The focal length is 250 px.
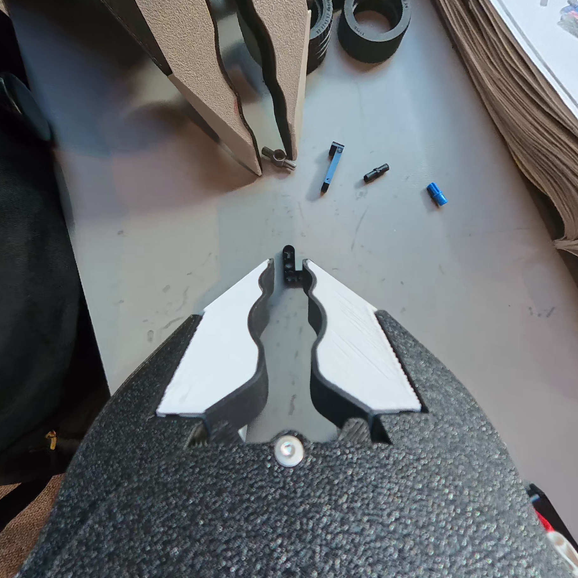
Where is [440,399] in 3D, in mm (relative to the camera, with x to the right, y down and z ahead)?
(39, 29, 66)

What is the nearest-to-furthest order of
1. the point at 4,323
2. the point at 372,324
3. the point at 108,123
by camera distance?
the point at 372,324 < the point at 4,323 < the point at 108,123

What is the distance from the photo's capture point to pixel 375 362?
0.249ft

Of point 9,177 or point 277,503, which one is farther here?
point 9,177

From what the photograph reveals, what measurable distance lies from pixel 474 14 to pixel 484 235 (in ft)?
0.43

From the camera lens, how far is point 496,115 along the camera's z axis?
6.49 inches

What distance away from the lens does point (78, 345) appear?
0.17m

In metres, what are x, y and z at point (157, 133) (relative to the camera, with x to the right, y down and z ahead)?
(-0.083, -0.099, 0.162)

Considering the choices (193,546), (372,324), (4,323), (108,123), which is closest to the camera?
(193,546)

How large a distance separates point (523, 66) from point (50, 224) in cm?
28.2

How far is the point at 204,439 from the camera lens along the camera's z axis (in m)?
0.06

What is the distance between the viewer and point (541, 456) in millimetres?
160

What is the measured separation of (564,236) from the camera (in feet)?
0.52

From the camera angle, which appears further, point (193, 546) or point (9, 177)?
point (9, 177)

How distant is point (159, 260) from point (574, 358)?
0.27 m

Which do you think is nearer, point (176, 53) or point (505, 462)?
point (505, 462)

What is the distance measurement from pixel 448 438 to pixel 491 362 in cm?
14.1

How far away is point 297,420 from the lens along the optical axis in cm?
15.8

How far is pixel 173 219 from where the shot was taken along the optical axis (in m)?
0.16

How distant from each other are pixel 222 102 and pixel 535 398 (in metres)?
0.25

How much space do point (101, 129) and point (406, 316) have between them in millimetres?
227

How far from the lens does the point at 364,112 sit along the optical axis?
0.545 feet

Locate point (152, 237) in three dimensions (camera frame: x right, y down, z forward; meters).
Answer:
(-0.085, -0.032, 0.160)
